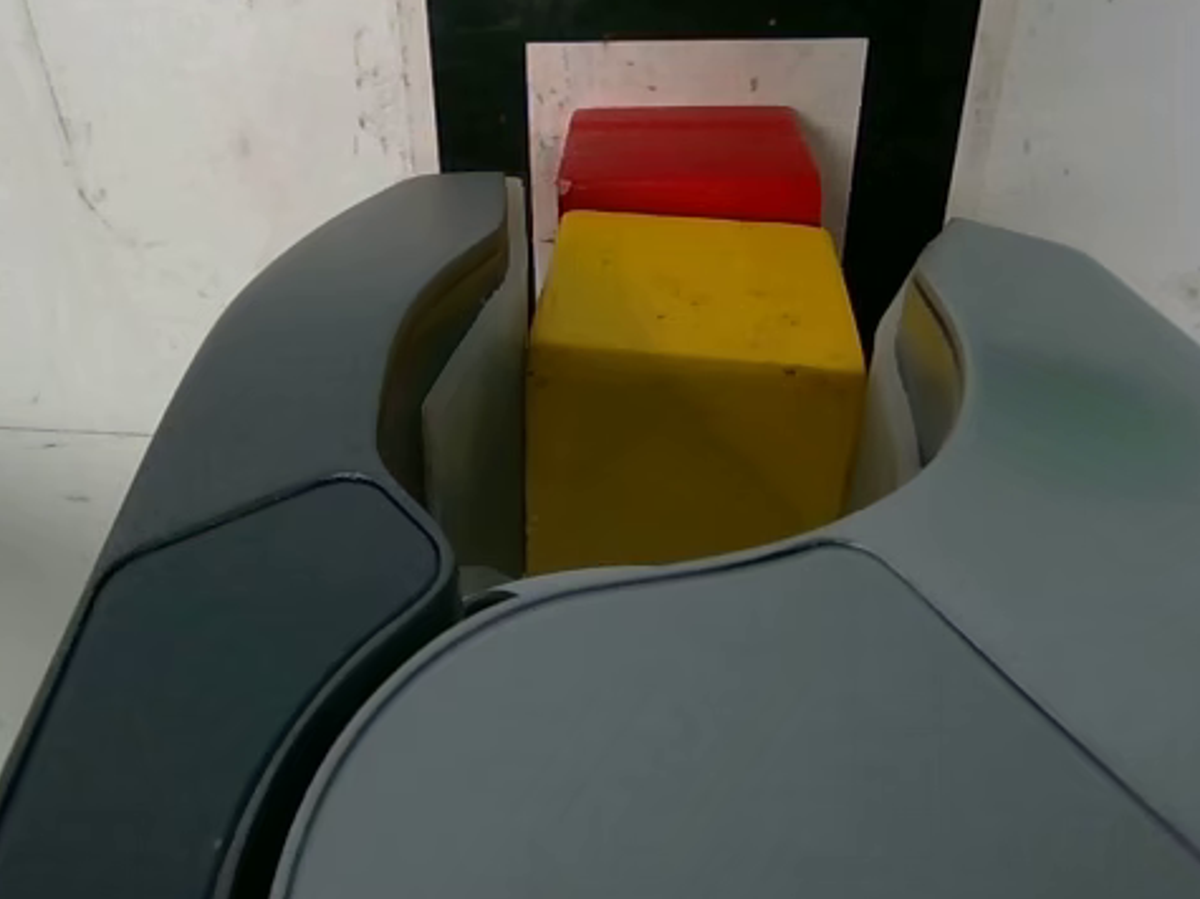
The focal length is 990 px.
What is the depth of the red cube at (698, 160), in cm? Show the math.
Actual span: about 4.1 cm
Edges: (561, 154), (818, 167)
Span in pixels = sqrt((818 - 561)^2 + (167 - 154)^2) = 257 px
Distance = focal length * actual span / span in pixels = 990 * 4.1 / 257 = 15.8 cm
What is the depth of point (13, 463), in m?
0.25
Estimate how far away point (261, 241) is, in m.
0.21
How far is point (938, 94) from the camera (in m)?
0.17
